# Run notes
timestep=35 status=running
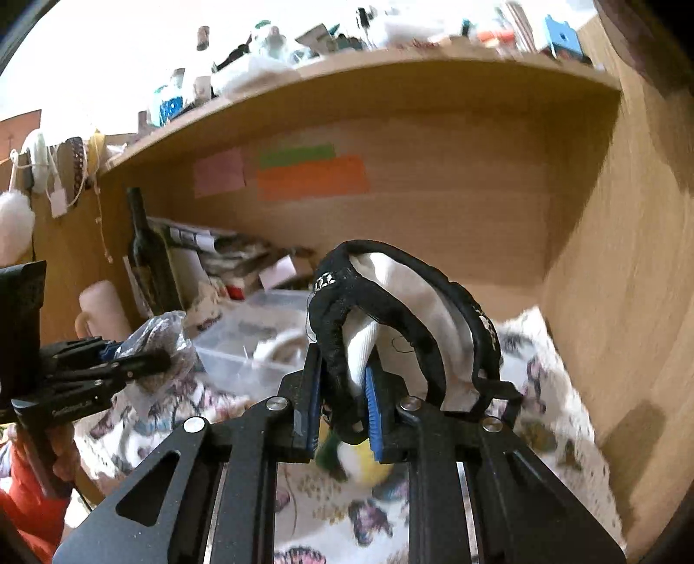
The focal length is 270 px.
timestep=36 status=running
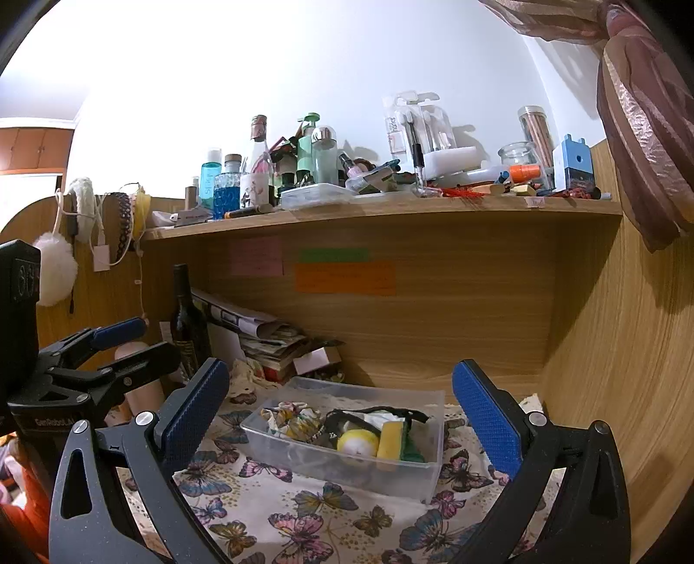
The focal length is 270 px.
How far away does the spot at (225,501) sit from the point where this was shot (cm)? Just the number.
22.9

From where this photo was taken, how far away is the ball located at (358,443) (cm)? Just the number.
26.4

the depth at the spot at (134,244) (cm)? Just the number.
39.3

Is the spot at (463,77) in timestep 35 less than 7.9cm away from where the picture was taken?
No.

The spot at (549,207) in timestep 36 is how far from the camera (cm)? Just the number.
20.3

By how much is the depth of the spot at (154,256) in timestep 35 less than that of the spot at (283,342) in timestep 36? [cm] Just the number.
12.0

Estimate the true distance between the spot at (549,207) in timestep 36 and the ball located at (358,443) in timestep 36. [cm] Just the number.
32.8

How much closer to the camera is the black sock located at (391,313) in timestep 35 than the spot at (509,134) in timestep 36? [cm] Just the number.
27.8

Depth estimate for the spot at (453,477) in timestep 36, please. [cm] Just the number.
26.6

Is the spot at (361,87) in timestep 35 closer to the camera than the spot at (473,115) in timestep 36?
Yes.

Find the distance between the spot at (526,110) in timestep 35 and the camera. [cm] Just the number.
25.8

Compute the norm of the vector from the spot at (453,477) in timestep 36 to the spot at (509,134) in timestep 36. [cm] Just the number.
59.0

